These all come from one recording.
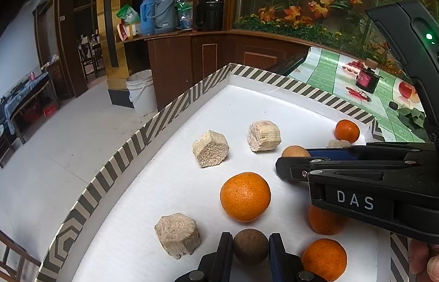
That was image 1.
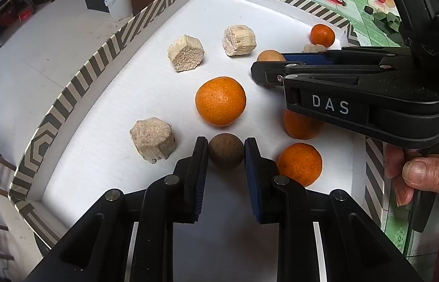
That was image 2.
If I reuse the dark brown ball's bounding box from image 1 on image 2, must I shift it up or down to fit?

up

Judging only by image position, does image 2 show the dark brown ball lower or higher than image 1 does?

higher

